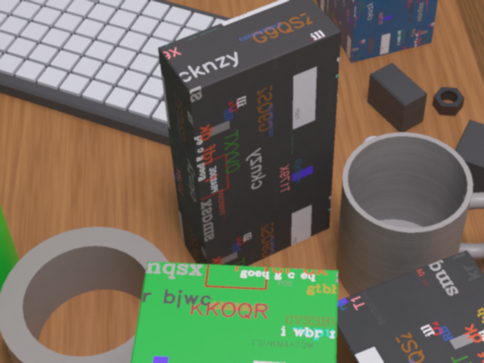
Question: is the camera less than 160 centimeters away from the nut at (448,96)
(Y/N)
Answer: Y

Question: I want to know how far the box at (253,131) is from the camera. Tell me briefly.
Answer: Close to 56.7 centimeters.

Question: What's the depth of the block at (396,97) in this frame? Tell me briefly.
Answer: Estimated at 71.3 centimeters.

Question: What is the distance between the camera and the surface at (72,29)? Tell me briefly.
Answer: Its depth is about 78.8 centimeters.

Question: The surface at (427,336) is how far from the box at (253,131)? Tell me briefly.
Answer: Approximately 14.6 centimeters.

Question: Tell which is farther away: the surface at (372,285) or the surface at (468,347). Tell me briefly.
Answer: The surface at (372,285).

